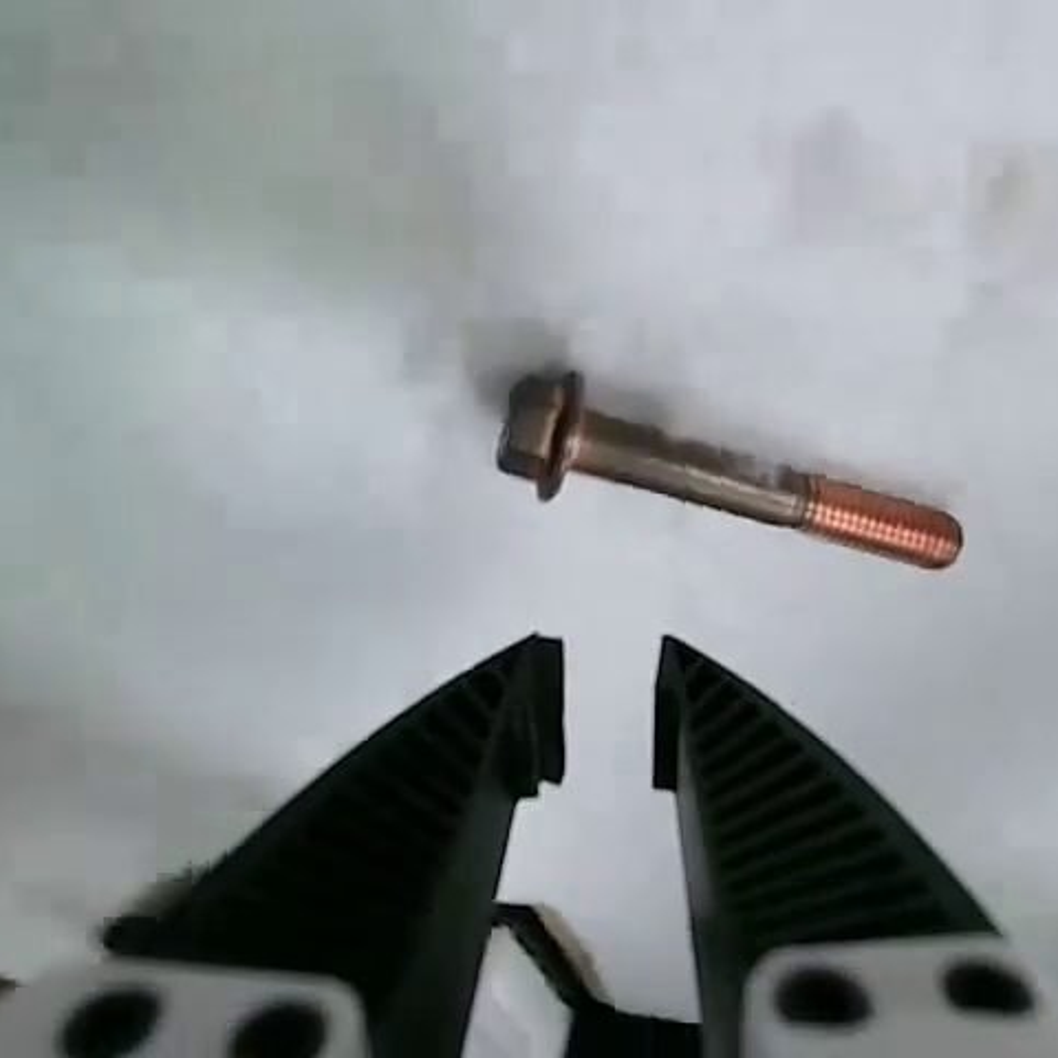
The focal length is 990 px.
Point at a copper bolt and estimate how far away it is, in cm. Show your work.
Location: (726, 472)
Edge pixels: (503, 424), (920, 500)
Size in pixels = √((920 - 503)² + (500 - 424)²) = 424 px
Physical size ≈ 7.3 cm
Depth = focal length · physical size / size in pixels = 990 · 7.3 / 424 = 17.0 cm
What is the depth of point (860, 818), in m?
0.098
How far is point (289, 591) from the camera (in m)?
0.192
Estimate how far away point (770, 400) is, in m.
0.162
